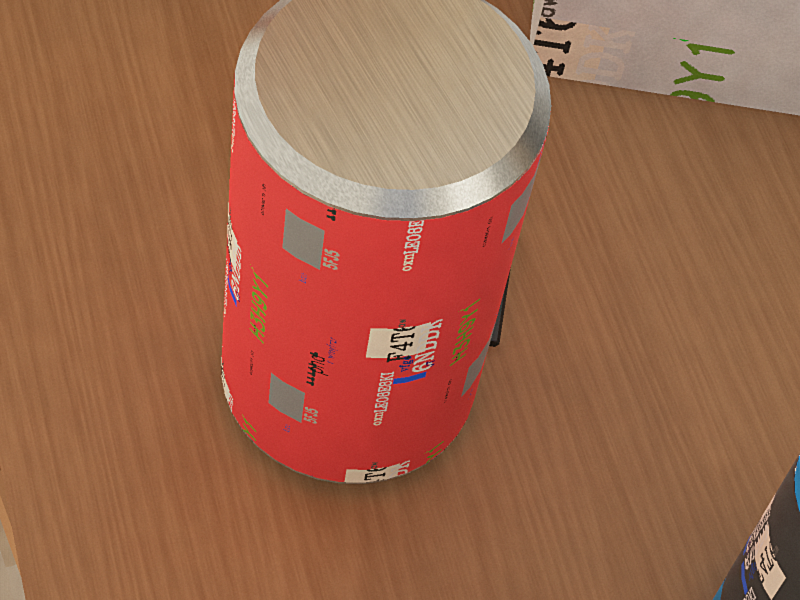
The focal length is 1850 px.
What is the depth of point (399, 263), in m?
0.378
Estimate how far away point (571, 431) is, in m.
0.479
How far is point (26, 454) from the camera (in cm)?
45.9
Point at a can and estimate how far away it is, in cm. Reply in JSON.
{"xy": [373, 225], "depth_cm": 36.7}
